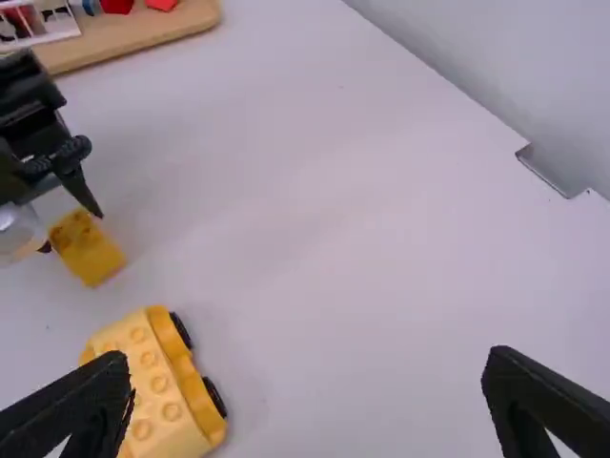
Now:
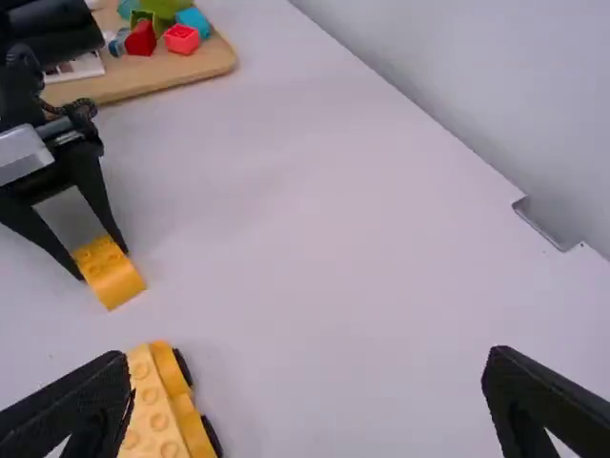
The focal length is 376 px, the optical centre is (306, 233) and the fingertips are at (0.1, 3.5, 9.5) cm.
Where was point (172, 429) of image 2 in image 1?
[173, 391]
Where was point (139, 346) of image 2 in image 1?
[134, 312]
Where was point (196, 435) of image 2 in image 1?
[198, 396]
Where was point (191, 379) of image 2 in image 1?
[190, 342]
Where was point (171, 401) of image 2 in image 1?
[170, 363]
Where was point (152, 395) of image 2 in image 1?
[151, 358]
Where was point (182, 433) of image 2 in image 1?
[184, 394]
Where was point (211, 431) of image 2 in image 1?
[213, 392]
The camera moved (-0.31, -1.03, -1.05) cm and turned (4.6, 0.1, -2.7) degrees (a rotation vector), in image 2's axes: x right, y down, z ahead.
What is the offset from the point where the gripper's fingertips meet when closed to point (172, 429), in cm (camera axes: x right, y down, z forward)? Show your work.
Same point in image 1: (173, 391)
Lens distortion: small
Without the rotation = (173, 391) rotated by (-4.6, -0.1, 2.7) degrees = (159, 421)
Shift in x = 159 - 172 = -13 px
Pixels from centre = 159 - 306 = -147 px
Depth = (focal length × move right - pixels from centre × move ahead) / shift = (376 × (-0.31) - (-147) × (-1.05)) / (-13) = (-116.56 - 154.35) / (-13) = -270.91 / (-13) = 20.8 cm
Right of the camera ≈ -7.5 cm
Down from the camera ≈ 11.0 cm
From the fingertips = (right, down, depth) - fingertips = (-7.5, 11.0, 20.8) - (0.1, 3.5, 9.5) = (-7.6, 7.5, 11.3) cm
Would closing now pinch that exact spot? no
